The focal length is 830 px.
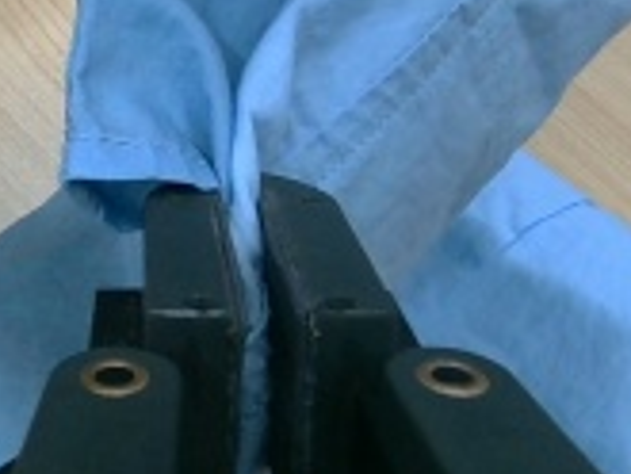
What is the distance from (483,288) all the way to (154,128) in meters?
0.166

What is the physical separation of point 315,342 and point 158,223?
0.089 feet

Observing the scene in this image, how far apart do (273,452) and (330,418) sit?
0.013 metres

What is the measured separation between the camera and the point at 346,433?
0.082 m

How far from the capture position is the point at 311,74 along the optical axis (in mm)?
124

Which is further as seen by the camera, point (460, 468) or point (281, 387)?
point (281, 387)

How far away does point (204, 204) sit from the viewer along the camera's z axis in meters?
0.104

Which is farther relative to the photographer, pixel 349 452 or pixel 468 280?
pixel 468 280

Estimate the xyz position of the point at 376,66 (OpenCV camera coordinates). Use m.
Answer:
(0.008, -0.025, 0.123)

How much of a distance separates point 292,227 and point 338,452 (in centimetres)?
2.6

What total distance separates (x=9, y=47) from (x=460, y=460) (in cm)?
27.5

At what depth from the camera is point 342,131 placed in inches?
4.86

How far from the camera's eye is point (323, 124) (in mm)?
123

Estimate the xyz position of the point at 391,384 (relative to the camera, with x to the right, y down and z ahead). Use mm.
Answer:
(6, 12, 74)

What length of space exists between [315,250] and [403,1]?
5.1cm

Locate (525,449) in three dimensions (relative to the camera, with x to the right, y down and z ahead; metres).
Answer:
(0.015, 0.016, 0.066)

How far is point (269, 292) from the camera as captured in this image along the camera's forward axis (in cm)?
9.4

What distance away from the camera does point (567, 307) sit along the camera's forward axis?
0.850 ft

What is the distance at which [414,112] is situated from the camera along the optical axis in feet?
0.422

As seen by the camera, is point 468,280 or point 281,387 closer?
point 281,387

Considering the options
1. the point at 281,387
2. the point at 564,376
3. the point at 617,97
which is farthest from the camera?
the point at 617,97

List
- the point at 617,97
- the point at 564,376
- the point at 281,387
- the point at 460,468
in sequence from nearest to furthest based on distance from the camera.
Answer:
the point at 460,468
the point at 281,387
the point at 564,376
the point at 617,97

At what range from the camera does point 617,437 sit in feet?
0.785
